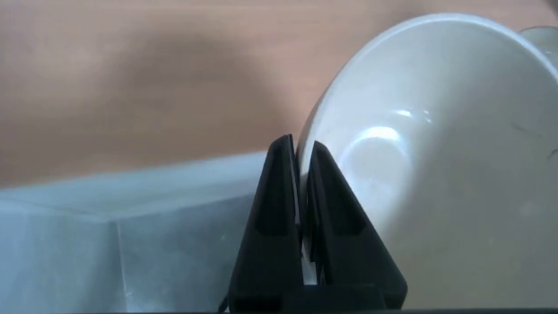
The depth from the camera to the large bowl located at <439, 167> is 178 millimeters.
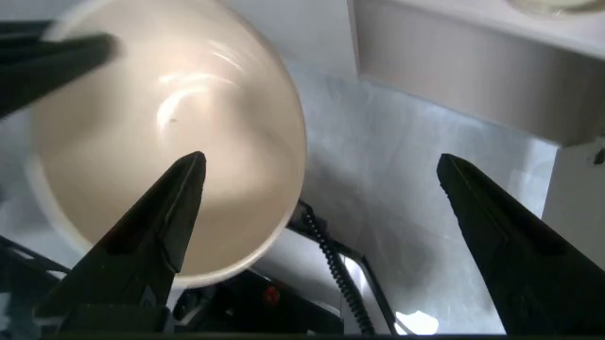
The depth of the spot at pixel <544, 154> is 685 millimeters.
